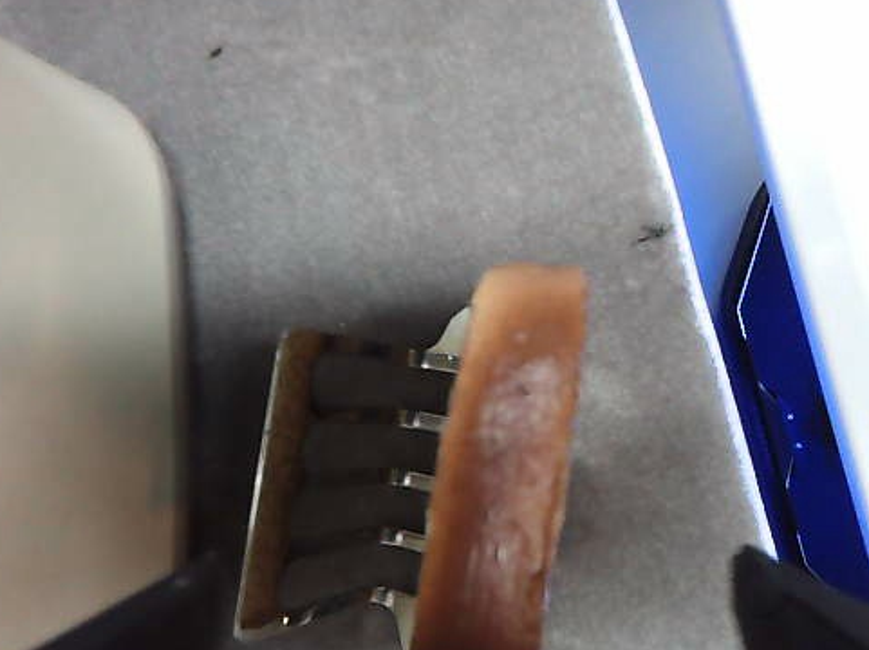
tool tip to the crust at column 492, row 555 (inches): 0.8
